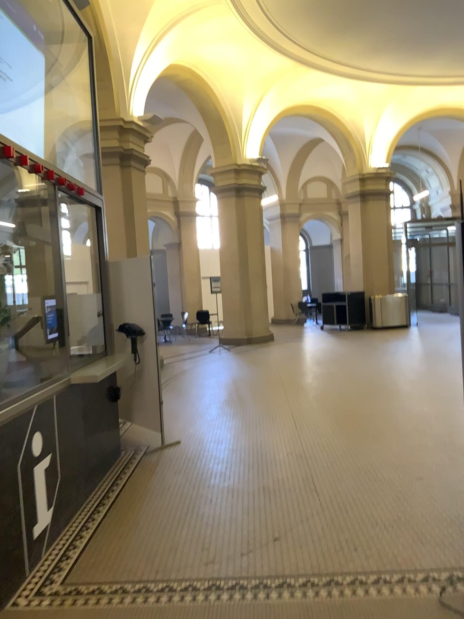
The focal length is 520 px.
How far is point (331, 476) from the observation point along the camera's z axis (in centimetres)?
414

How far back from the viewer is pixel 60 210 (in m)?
3.76

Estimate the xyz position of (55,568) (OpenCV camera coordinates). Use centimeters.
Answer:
(-101, 152, 297)

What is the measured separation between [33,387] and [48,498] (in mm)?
750

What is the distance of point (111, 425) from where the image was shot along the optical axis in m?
4.77

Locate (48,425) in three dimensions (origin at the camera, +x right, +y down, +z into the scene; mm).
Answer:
(-1156, 777, 3268)

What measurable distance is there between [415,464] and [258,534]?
66.6 inches

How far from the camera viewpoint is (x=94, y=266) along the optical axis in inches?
194

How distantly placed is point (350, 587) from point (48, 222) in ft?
9.79

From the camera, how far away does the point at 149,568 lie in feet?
9.69

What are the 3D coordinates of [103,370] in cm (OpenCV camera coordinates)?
(-104, 55, 423)

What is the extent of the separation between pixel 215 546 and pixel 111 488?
1.32 metres

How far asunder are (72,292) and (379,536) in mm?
2831

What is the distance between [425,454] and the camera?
4480 mm

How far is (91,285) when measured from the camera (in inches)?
191

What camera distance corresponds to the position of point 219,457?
15.6ft

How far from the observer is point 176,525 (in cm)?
347

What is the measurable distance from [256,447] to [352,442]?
0.92 metres
